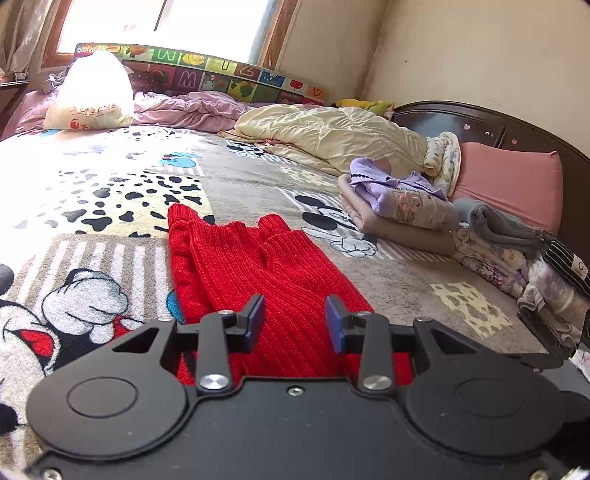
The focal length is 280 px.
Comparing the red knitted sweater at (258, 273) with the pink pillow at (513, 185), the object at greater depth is the pink pillow.
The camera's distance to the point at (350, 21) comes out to 60.8 inches.
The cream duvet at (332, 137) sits 37.5 inches from the camera.
